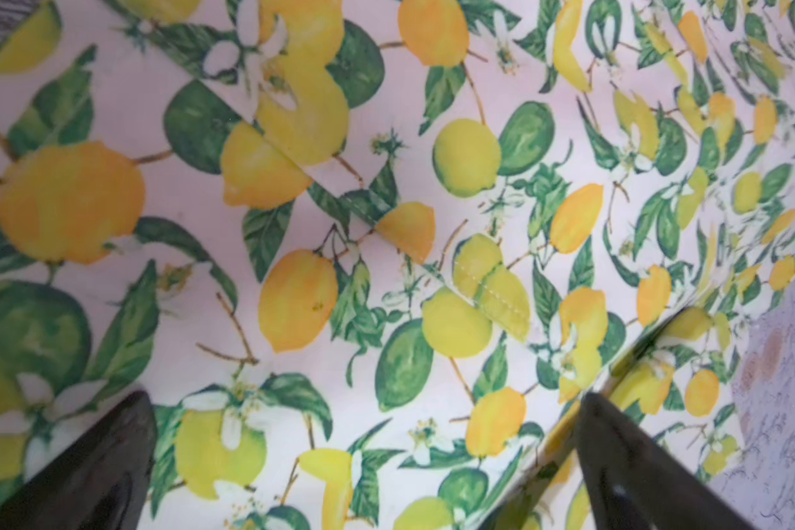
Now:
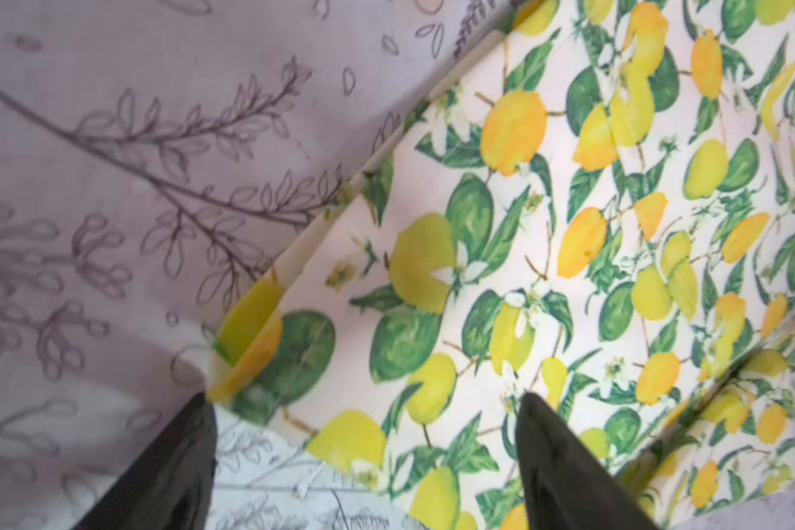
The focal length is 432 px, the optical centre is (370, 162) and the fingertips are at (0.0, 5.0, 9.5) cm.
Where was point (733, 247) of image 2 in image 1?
[568, 233]
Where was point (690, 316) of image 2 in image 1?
[523, 335]
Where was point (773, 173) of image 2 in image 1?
[583, 134]
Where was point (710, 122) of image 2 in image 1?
[451, 98]
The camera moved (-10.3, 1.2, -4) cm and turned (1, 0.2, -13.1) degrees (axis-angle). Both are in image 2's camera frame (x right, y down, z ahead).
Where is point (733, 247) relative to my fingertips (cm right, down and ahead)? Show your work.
Same point in image 1: (568, 233)
Lens distortion: small
Without the rotation = (568, 233) rotated by (-1, -0.2, 13.1) degrees = (545, 284)
Parallax in x = 545 - 733 = -188 px
Pixels from centre = 545 - 370 = 175 px
Depth = (focal length · move right - pixels from centre · move ahead) / parallax = (432 · (-10.3) - 175 · (-4)) / (-188) = (-4449.6 - (-700)) / (-188) = -3749.6 / (-188) = 19.9 cm
Right of the camera ≈ 16.8 cm
Down from the camera ≈ 3.7 cm
Offset = (right, down, depth) - fingertips = (16.8, 3.7, 19.9) - (0.0, 5.0, 9.5) = (16.8, -1.3, 10.4) cm
Would the fingertips close on that exact spot? no
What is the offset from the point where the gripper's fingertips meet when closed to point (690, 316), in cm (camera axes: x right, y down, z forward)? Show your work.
Same point in image 1: (523, 335)
Lens distortion: small
Without the rotation = (523, 335) rotated by (-1, -0.2, 13.1) degrees = (478, 374)
Parallax in x = 478 - 690 = -212 px
Pixels from centre = 478 - 370 = 108 px
Depth = (focal length · move right - pixels from centre · move ahead) / parallax = (432 · (-10.3) - 108 · (-4)) / (-212) = (-4449.6 - (-432)) / (-212) = -4017.6 / (-212) = 19.0 cm
Right of the camera ≈ 14.2 cm
Down from the camera ≈ 6.4 cm
Offset = (right, down, depth) - fingertips = (14.2, 6.4, 19.0) - (0.0, 5.0, 9.5) = (14.2, 1.4, 9.5) cm
Would the fingertips close on that exact spot? no
